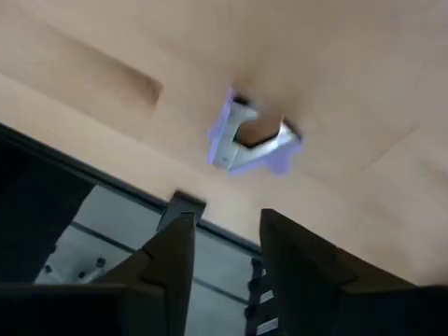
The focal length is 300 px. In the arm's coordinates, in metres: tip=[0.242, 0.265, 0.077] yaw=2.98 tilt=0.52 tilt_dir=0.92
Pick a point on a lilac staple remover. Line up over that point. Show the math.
Lilac staple remover: pixel (257, 153)
Going straight down, the gripper lands at: (255, 102)
Offset right in the picture ~ 0.006 m
Offset up in the picture ~ -0.023 m
Picture right, in the arm's axes = (cos(yaw), sin(yaw)) = (cos(2.98), sin(2.98)) = (-0.987, 0.161)
Picture up, in the arm's axes = (-sin(yaw), cos(yaw)) = (-0.161, -0.987)
Move = offset right * picture right + offset up * picture up = 0.006 * (-0.987, 0.161) + (-0.023) * (-0.161, -0.987) = (-0.002, 0.024) m
Goal = tip + move = (0.242, 0.265) + (-0.002, 0.024) = (0.240, 0.289) m
Length of the move = sqrt((-0.002)**2 + 0.024**2) = 0.024 m
Lined up before moving (within 0.02 m)? 0.024 >= 0.02, so no
